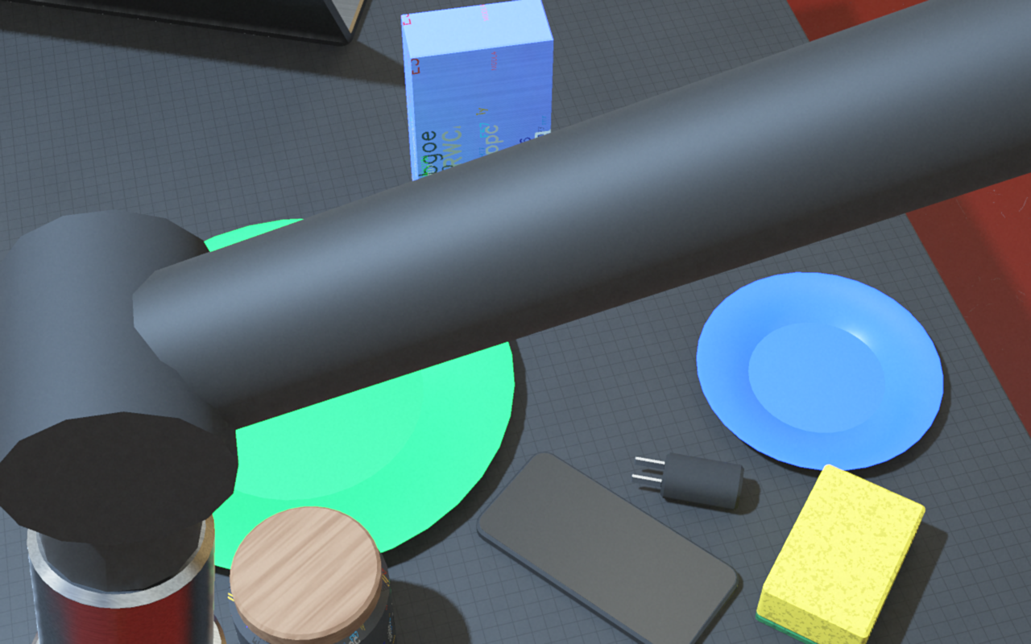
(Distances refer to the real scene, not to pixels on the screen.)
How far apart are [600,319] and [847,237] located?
186 mm

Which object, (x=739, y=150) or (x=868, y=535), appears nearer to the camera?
(x=739, y=150)

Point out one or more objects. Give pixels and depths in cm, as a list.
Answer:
- sponge (839, 561): 87.5 cm
- phone (606, 553): 91.0 cm

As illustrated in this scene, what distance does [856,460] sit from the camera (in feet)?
3.10

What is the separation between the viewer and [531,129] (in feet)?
3.21

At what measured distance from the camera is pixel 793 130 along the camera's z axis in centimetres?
39.2

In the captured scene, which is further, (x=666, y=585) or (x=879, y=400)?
(x=879, y=400)

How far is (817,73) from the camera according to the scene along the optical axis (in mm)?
395

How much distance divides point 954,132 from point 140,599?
28.1cm

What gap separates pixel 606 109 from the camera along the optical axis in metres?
1.15

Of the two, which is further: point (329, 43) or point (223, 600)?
point (329, 43)

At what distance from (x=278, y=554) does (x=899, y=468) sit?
1.271ft

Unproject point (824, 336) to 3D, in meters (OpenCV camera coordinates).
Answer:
(0.199, 0.009, 1.014)

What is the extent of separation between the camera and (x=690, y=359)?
1007mm

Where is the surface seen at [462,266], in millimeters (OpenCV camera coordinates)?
(-14, -14, 410)

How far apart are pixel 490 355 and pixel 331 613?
0.822 feet

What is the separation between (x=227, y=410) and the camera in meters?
0.43

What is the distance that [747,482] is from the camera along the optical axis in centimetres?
95.0
